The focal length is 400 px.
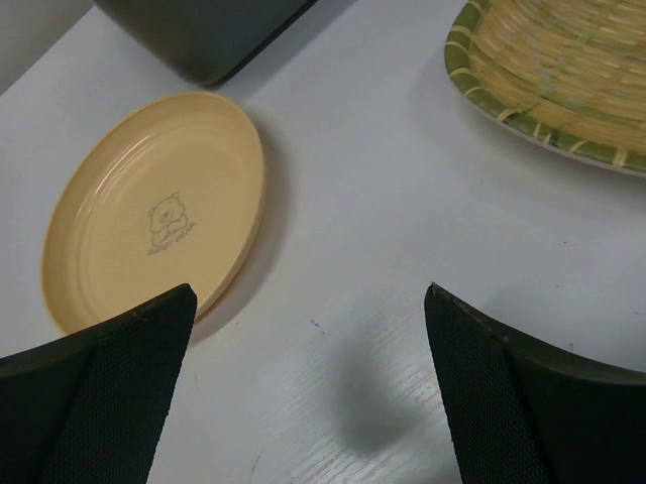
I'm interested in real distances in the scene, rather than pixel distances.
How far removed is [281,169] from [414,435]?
0.182 meters

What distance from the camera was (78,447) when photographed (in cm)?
7.9

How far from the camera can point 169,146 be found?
319 mm

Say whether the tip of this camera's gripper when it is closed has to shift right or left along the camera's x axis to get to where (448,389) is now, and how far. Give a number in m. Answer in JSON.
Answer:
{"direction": "right", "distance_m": 0.043}

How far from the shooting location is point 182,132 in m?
0.316

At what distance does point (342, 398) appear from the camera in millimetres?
203

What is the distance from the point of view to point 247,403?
22.2 cm

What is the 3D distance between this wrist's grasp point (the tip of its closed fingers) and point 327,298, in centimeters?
7.8

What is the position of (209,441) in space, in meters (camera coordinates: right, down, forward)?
(-0.064, 0.111, 0.223)

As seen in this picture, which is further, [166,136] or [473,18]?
[166,136]

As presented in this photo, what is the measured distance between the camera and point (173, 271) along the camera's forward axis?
273 mm

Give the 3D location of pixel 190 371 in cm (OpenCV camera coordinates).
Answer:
(-8.2, 7.8, 24.4)

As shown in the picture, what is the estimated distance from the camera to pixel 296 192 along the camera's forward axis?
0.261 m

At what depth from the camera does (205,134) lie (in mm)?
304

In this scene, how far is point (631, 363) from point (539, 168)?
9.9 centimetres

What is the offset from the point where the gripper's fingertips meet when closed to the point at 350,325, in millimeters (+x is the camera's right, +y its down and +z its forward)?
(21, 26, 65)

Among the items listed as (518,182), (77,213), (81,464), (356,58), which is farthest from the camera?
(77,213)

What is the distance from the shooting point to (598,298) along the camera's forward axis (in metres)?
0.174

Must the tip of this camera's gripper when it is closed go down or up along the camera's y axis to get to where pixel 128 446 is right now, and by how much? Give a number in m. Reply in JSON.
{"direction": "down", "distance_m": 0.034}

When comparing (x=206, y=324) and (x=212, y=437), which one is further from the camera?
(x=206, y=324)

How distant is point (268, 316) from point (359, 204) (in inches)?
3.39

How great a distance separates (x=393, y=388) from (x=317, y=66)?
232 millimetres

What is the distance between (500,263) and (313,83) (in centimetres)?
18.6

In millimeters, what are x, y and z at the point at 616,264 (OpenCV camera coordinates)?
(131, 8, 176)

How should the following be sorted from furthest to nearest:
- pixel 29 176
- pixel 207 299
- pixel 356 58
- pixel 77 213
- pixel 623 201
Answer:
pixel 29 176, pixel 77 213, pixel 356 58, pixel 207 299, pixel 623 201

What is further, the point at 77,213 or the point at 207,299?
the point at 77,213

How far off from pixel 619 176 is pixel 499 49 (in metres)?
0.091
